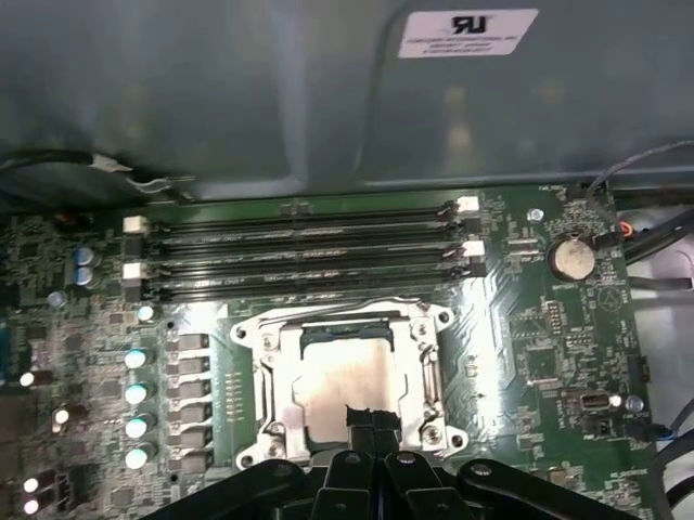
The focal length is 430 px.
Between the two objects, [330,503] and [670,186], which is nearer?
[330,503]

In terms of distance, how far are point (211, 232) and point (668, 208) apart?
249 millimetres

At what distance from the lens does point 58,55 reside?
0.106 m

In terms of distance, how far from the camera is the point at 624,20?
0.105 metres

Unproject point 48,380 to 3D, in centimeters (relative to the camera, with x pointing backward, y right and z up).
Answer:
(-18.9, -13.2, -5.1)

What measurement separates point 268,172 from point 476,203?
9.6 cm

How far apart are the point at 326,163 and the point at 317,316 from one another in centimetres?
7.0

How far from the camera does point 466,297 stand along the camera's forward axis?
209mm

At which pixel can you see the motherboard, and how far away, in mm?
[521, 337], 208 mm

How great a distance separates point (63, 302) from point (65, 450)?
0.065 metres

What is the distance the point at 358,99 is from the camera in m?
0.131

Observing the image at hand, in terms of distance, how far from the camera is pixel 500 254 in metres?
0.213

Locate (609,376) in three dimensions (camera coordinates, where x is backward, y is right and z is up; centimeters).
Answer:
(-20.8, 12.9, -5.4)

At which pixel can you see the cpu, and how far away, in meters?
(352, 384), 0.191 meters

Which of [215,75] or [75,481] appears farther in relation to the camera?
[75,481]

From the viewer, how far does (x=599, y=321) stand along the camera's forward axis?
21.1cm

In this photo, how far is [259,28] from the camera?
0.330 ft

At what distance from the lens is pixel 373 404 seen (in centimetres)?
19.1

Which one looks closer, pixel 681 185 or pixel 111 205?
pixel 111 205
